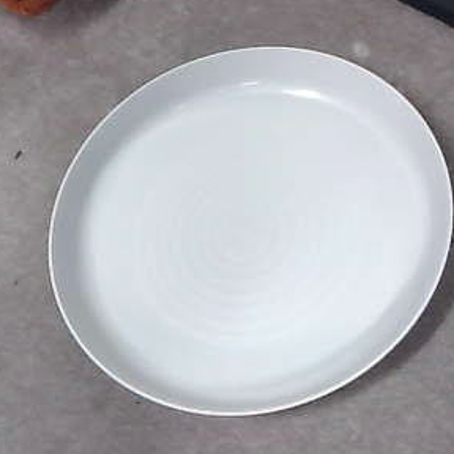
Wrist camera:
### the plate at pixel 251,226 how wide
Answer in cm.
18.5 centimeters

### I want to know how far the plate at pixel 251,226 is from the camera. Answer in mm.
338 millimeters

